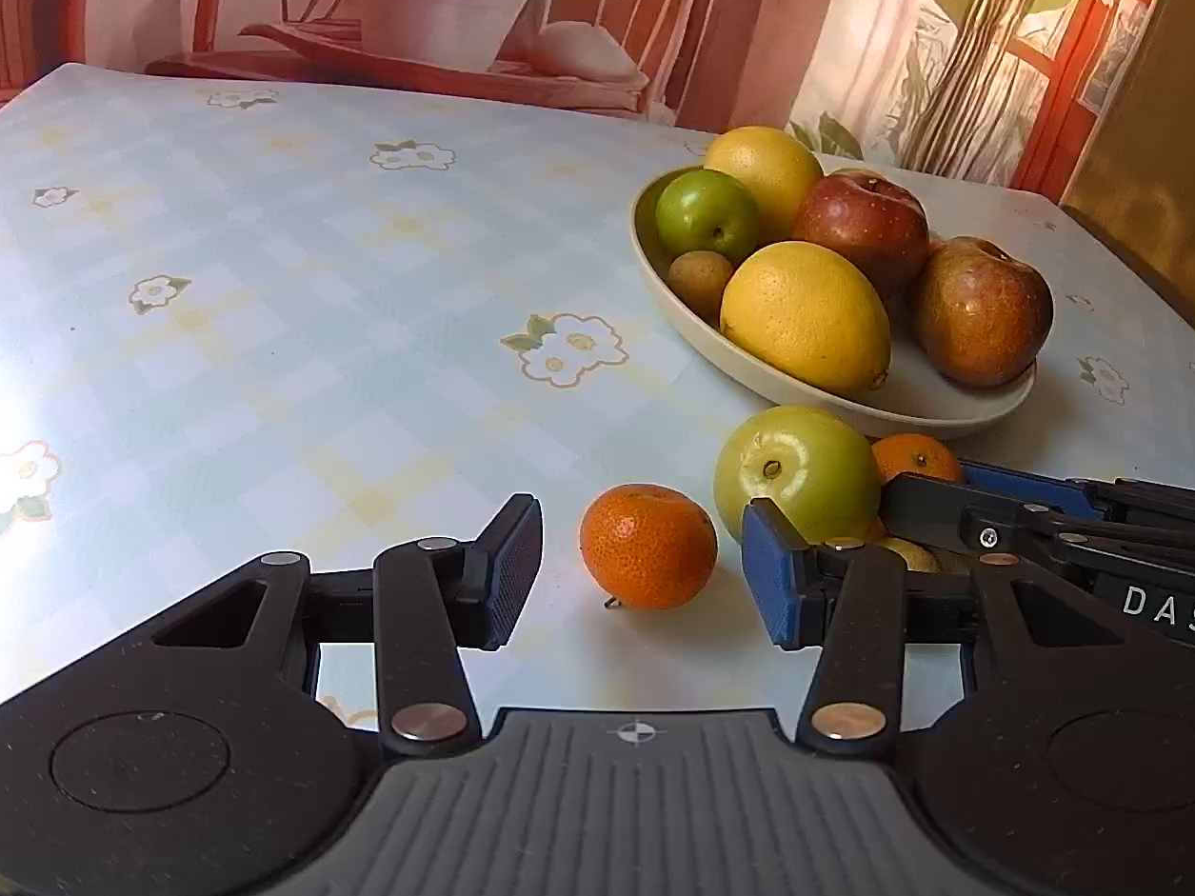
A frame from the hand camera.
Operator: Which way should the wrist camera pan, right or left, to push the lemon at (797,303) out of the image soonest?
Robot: left
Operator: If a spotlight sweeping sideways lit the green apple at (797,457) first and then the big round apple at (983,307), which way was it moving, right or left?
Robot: right
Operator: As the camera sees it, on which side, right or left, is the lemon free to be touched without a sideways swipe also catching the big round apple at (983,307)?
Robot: left
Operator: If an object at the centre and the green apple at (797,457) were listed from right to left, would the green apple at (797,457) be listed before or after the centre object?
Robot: before
